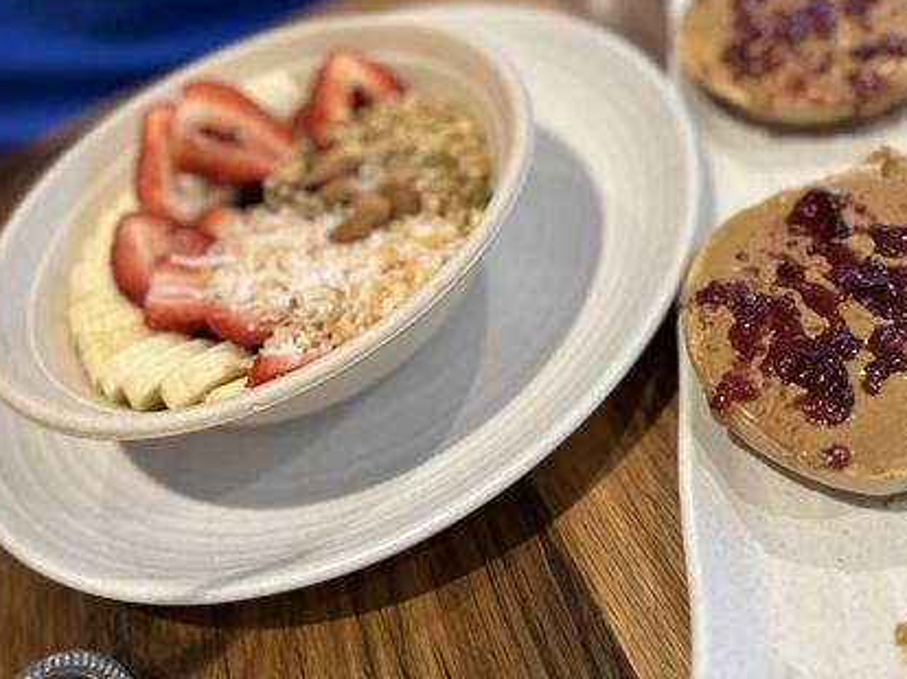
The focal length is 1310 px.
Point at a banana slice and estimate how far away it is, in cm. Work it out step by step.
Pixel: (204, 373)
Endpoints: (163, 397), (246, 351)
Size in pixels = sqrt((246 - 163)^2 + (397 - 351)^2) = 95 px
Physical size ≈ 2.6 cm
Depth = focal length * physical size / size in pixels = 1310 * 2.6 / 95 = 35.9 cm
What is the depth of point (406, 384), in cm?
38.0
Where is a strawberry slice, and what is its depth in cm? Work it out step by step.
Pixel: (226, 134)
Endpoints: (176, 112), (283, 160)
Size in pixels = sqrt((283 - 176)^2 + (160 - 112)^2) = 117 px
Physical size ≈ 3.9 cm
Depth = focal length * physical size / size in pixels = 1310 * 3.9 / 117 = 43.7 cm
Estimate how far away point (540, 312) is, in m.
0.391
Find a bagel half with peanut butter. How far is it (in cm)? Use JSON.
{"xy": [883, 329], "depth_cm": 33.0}
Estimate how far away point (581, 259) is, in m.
0.405
